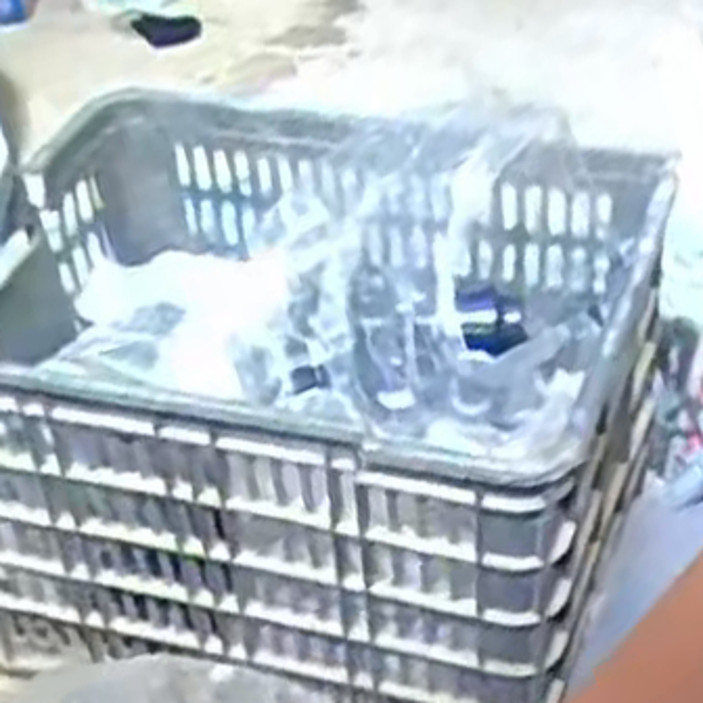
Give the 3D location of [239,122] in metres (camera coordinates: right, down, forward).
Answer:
(-0.084, -0.172, 1.113)

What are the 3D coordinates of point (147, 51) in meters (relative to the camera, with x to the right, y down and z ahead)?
(-0.393, -0.575, 2.877)

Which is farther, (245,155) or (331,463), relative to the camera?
(245,155)

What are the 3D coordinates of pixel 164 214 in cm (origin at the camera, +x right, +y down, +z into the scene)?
(-14.6, -10.6, 114.8)

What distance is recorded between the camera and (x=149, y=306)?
1.085 m

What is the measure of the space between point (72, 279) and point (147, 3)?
1867 mm

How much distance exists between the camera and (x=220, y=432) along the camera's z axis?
2.625 ft

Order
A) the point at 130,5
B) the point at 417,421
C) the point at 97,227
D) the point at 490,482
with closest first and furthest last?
the point at 490,482
the point at 417,421
the point at 97,227
the point at 130,5

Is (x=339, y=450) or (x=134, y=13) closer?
(x=339, y=450)

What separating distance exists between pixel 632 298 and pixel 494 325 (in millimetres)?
137

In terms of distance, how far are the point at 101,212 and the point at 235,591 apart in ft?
1.162

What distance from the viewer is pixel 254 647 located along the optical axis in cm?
90.3

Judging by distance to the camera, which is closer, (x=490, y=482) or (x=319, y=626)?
(x=490, y=482)

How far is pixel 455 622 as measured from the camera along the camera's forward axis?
83.0 cm

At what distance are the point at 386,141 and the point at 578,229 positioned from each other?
0.511ft

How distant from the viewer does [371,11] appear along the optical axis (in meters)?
2.901

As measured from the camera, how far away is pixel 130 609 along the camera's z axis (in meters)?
0.932

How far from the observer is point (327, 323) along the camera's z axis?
0.973m

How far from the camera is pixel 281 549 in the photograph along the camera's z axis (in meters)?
0.846

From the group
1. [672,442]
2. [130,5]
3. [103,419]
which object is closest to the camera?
[103,419]

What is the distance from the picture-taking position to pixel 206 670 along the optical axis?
2.882 ft

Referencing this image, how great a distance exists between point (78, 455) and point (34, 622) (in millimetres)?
187

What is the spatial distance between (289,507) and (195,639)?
0.506 ft
